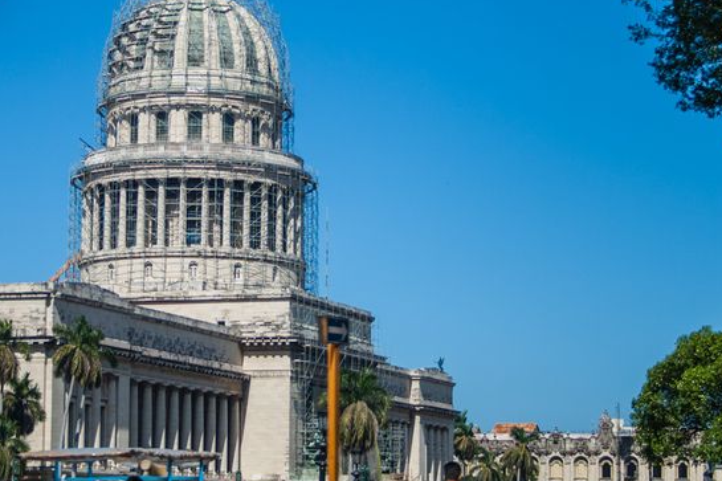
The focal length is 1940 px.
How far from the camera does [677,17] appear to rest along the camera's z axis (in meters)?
27.1

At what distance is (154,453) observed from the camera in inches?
902

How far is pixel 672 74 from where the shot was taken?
27628 mm

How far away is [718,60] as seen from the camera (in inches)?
1069

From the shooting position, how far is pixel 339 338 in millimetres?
16689

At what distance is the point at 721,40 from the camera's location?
1055 inches

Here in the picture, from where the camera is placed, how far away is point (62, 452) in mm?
23795

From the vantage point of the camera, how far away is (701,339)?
80467 millimetres

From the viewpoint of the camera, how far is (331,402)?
50.1 ft
